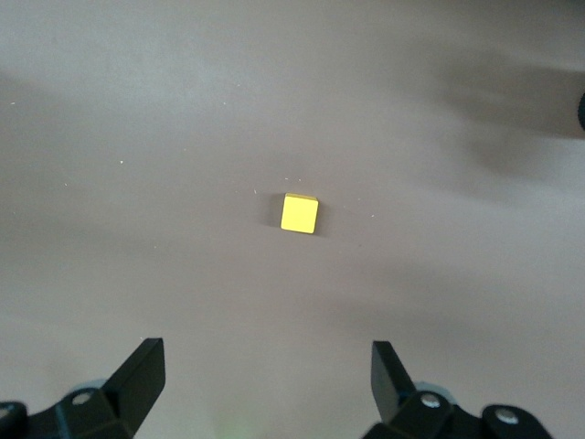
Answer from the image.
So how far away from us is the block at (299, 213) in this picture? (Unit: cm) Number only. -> 52.1
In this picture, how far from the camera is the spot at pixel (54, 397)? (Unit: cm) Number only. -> 64.7
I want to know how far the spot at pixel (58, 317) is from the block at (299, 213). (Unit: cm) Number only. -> 47.1
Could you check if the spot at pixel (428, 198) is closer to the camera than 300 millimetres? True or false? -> False
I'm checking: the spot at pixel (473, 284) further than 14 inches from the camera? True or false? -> True
